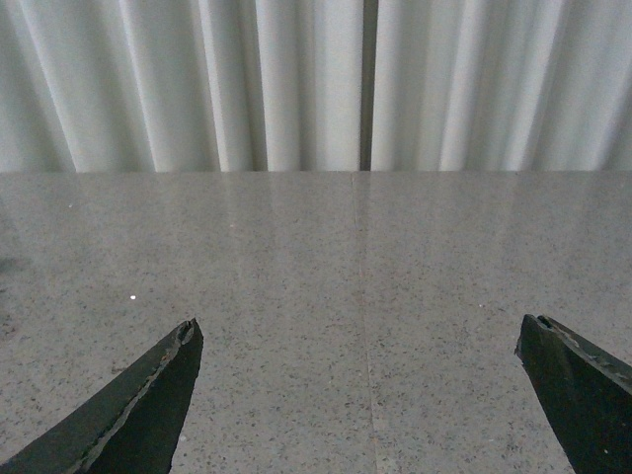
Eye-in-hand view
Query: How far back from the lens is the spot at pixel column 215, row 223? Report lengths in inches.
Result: 19.9 inches
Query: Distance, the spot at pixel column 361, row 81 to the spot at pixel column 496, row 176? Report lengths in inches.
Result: 10.4 inches
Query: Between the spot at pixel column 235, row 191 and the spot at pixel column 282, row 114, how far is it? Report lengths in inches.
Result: 6.0 inches
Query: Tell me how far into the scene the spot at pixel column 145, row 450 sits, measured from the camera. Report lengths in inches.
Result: 2.9 inches
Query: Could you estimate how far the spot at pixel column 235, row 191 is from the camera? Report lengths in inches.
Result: 23.5 inches
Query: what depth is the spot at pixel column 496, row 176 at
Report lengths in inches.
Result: 25.0 inches
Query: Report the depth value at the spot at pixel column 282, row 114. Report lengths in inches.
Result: 25.1 inches
